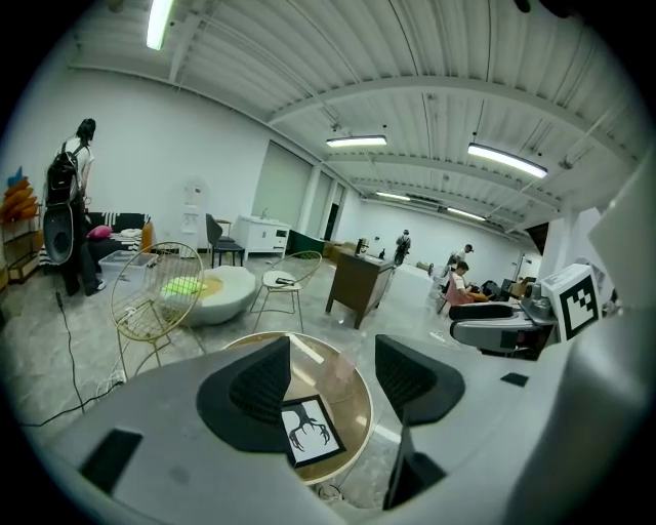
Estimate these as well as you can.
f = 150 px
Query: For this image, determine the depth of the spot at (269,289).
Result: 110.4 cm
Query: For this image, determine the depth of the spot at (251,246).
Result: 271.9 cm
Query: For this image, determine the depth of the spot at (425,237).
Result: 472.3 cm
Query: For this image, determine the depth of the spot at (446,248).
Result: 439.2 cm
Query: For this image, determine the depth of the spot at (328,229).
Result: 520.6 cm
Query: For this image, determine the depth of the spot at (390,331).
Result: 166.3 cm
